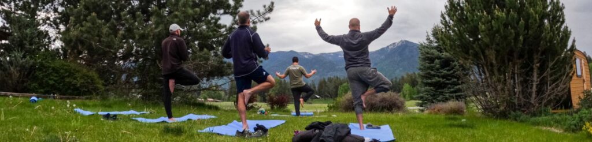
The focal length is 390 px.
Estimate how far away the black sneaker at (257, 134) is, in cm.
498.0
